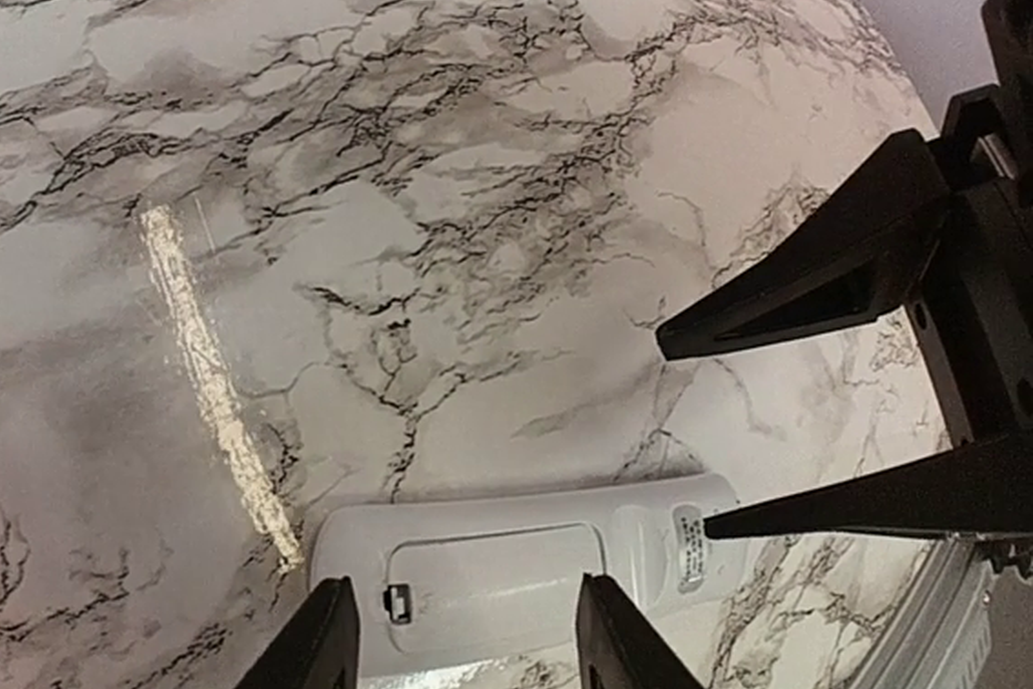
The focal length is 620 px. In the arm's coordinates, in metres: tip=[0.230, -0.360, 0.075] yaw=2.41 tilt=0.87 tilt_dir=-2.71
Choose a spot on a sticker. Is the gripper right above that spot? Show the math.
Sticker: pixel (687, 516)
Where the gripper would land: (384, 580)
Offset right in the image ≈ 0.093 m
Offset up in the image ≈ 0.011 m
Image right, in the arm's axes = (cos(yaw), sin(yaw)) = (cos(2.41), sin(2.41)) = (-0.744, 0.668)
Image up, in the arm's axes = (-sin(yaw), cos(yaw)) = (-0.668, -0.744)
Move = offset right × image right + offset up × image up = 0.093 × (-0.744, 0.668) + 0.011 × (-0.668, -0.744) = (-0.077, 0.054) m
Goal = tip + move = (0.230, -0.360) + (-0.077, 0.054) = (0.153, -0.306) m
Distance to move = √((-0.077)² + 0.054²) = 0.094 m
Lined up (within 0.02 m)? 0.094 ≥ 0.02, so no
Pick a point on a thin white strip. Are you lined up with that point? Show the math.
Thin white strip: pixel (201, 352)
Where the gripper would land: (384, 580)
Offset right in the image ≈ -0.046 m
Offset up in the image ≈ 0.056 m
Image right, in the arm's axes = (cos(yaw), sin(yaw)) = (cos(2.41), sin(2.41)) = (-0.744, 0.668)
Image up, in the arm's axes = (-sin(yaw), cos(yaw)) = (-0.668, -0.744)
Move = offset right × image right + offset up × image up = -0.046 × (-0.744, 0.668) + 0.056 × (-0.668, -0.744) = (-0.003, -0.072) m
Goal = tip + move = (0.230, -0.360) + (-0.003, -0.072) = (0.227, -0.432) m
Distance to move = √((-0.003)² + (-0.072)²) = 0.072 m
Lined up (within 0.02 m)? 0.072 ≥ 0.02, so no
